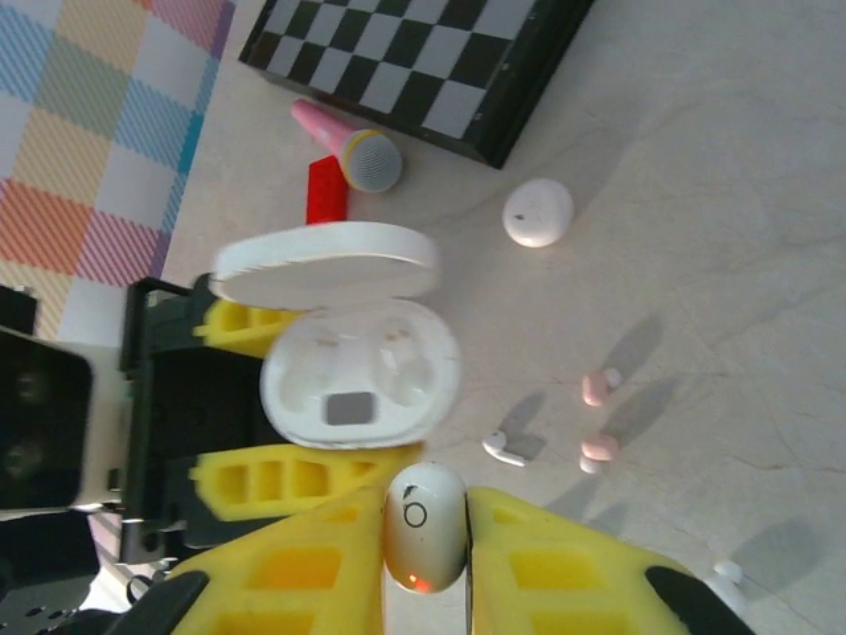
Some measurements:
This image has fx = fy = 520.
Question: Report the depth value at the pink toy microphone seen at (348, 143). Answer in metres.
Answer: 0.435

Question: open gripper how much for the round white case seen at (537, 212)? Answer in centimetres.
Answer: 5.0

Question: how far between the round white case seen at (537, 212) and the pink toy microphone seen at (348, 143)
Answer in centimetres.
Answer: 17.7

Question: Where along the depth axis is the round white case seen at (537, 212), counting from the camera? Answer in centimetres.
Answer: 35.7

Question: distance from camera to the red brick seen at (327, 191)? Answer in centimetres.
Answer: 48.0

